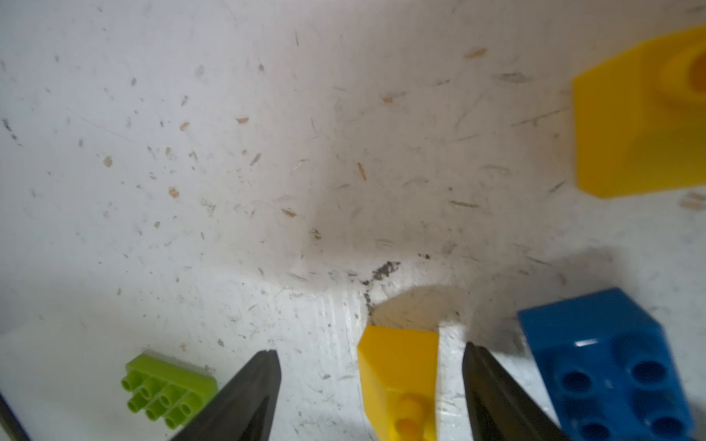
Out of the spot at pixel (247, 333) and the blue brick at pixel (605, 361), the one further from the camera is the spot at pixel (247, 333).
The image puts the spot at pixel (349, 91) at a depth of 96 mm.
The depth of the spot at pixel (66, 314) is 190 mm.
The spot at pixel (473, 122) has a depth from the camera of 85 mm.
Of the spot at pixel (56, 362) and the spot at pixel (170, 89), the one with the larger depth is the spot at pixel (56, 362).
